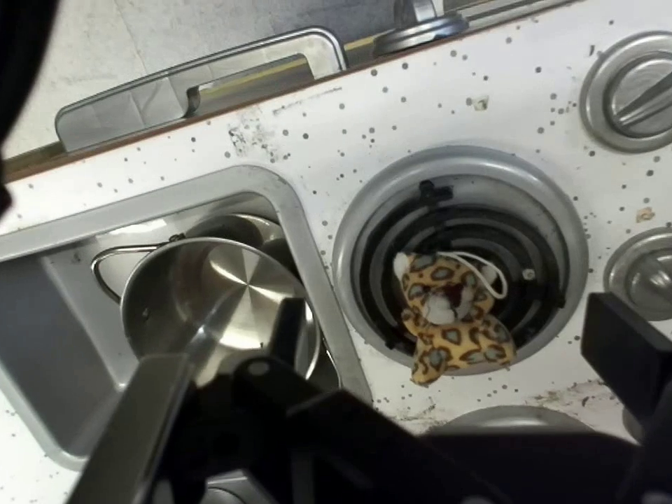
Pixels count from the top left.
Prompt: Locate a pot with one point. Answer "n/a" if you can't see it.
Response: (x=197, y=308)

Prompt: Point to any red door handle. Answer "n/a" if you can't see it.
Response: n/a

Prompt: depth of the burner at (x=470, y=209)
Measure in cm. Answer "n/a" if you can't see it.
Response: 24.7 cm

